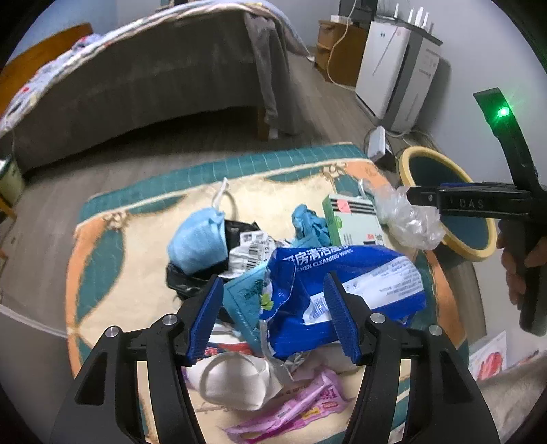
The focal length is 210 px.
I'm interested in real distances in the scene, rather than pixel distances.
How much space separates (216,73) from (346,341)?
68.4 centimetres

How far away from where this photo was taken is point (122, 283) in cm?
19.5

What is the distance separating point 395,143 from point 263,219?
900mm

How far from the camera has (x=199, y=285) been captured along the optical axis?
0.17m

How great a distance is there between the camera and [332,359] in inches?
5.76

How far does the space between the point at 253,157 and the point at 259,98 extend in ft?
1.33

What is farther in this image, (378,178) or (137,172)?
(137,172)

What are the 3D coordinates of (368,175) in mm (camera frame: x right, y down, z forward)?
(150, -80, 305)

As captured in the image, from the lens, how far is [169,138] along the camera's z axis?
724 mm

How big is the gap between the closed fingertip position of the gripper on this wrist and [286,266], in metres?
0.01

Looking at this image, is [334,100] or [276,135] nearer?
[276,135]

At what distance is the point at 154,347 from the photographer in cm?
5.3

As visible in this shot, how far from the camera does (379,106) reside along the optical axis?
82.2 cm

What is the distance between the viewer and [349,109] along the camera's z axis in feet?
3.18

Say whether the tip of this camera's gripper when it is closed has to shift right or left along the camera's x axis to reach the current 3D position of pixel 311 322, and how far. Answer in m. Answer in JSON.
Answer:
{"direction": "right", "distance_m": 0.024}

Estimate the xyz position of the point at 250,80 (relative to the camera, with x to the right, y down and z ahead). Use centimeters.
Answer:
(-7.1, -43.5, 52.1)

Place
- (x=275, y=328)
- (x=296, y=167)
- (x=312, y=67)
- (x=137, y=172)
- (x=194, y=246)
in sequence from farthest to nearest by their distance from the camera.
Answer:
1. (x=312, y=67)
2. (x=137, y=172)
3. (x=296, y=167)
4. (x=194, y=246)
5. (x=275, y=328)

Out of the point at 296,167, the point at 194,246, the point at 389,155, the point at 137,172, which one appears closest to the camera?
the point at 194,246

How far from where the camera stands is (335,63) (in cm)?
109.7

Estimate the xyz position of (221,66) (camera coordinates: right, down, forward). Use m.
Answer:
(-0.155, -0.470, 0.474)

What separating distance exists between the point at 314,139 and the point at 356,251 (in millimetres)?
706

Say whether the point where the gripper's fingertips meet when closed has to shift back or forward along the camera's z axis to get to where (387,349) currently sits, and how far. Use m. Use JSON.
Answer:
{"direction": "back", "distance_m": 0.077}

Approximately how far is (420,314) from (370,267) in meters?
0.12

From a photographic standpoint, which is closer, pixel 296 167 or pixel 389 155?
pixel 296 167

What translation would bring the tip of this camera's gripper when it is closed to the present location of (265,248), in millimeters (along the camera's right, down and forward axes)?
(-7, -14, 62)

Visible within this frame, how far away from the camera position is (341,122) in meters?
0.87

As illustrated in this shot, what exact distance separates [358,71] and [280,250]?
5.284 feet
